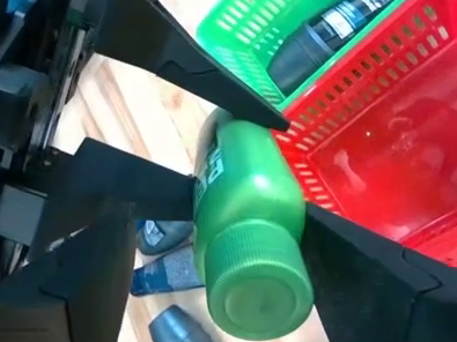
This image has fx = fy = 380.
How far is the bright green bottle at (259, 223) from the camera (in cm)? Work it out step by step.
Real span ≈ 2.6 cm
Edges: (197, 229), (303, 219)
Apparent span = sqrt((303 - 197)^2 + (229 - 219)^2) = 106 px
Depth = focal length * real span / apparent span = 380 * 2.6 / 106 = 9.3 cm
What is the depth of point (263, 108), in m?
0.13
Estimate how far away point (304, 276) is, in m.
0.08
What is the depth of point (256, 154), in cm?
10.4
